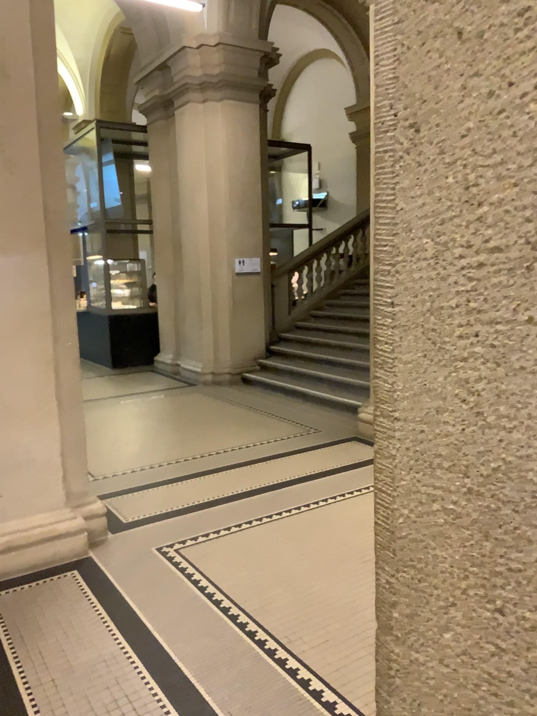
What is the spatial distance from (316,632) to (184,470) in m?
2.33

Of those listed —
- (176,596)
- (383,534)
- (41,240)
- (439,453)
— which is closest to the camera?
(439,453)

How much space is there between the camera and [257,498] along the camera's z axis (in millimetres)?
4281

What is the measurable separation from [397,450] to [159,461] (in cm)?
477

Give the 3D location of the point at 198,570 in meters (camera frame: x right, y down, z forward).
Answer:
(-0.37, 1.20, 3.26)

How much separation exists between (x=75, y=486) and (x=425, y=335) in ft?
11.8

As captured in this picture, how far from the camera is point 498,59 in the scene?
0.31 meters

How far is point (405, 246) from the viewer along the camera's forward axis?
0.37 m

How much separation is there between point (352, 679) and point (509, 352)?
7.91 feet

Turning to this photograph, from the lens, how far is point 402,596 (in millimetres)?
406

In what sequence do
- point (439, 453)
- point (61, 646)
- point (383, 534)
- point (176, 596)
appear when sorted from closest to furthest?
point (439, 453), point (383, 534), point (61, 646), point (176, 596)

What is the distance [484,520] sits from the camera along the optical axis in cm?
34

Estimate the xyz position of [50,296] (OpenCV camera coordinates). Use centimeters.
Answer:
(-122, -30, 336)

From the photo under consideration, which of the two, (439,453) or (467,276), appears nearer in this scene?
(467,276)

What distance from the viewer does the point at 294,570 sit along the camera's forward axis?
10.6 ft

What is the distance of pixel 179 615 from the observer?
9.32 feet

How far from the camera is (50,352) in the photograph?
3416 millimetres

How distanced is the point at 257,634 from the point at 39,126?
2.79 meters

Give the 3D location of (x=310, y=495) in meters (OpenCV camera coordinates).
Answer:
(0.31, 1.04, 4.30)

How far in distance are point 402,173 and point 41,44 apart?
3.54 meters

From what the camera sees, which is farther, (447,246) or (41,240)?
(41,240)

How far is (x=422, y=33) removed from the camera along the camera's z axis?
13.8 inches

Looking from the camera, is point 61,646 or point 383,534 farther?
point 61,646
